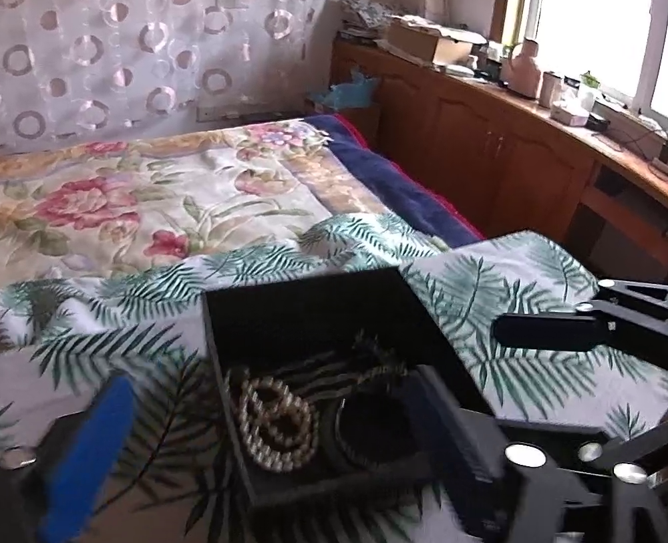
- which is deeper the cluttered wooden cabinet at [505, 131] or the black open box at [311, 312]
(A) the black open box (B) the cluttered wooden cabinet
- B
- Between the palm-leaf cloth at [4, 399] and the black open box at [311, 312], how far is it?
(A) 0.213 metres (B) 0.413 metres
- A
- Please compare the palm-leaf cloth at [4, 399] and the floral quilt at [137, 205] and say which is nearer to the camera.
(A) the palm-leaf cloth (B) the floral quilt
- A
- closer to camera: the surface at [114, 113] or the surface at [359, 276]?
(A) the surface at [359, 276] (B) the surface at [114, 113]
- A
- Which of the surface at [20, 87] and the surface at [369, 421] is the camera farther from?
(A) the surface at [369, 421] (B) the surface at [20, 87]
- B
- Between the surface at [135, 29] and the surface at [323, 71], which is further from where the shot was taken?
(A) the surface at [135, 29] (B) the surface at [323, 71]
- B
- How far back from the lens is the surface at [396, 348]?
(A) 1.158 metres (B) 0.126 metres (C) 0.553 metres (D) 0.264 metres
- D
